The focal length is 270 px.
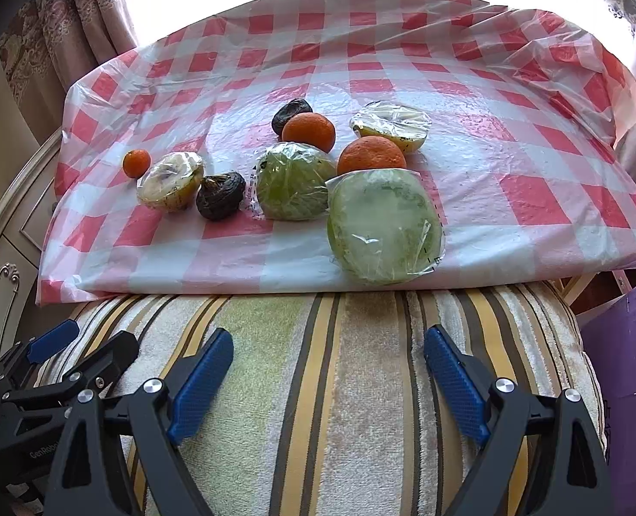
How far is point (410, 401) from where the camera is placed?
0.285 feet

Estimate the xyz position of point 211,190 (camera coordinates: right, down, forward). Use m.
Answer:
(-0.077, -0.048, 0.176)

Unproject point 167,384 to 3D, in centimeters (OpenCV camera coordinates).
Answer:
(-5.0, 4.1, 7.0)

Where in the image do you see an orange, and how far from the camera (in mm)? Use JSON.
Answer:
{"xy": [308, 131], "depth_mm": 180}

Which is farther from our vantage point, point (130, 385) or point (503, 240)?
point (503, 240)

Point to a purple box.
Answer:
(621,350)

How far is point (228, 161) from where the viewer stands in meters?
0.231

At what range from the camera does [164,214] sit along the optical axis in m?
0.207

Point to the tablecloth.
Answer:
(413, 1)

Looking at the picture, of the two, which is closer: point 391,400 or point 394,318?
point 391,400

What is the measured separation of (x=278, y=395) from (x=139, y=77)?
26.01 inches

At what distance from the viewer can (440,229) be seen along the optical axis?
12.3cm

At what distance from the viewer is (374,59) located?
14.61 inches

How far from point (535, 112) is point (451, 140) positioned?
0.200 metres

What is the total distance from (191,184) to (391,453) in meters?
0.211

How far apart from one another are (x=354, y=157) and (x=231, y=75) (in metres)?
0.451

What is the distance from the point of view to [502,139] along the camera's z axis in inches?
7.69

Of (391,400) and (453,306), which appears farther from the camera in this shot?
(453,306)

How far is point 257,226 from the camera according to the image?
0.176 metres

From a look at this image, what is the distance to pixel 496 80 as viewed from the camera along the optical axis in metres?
0.299
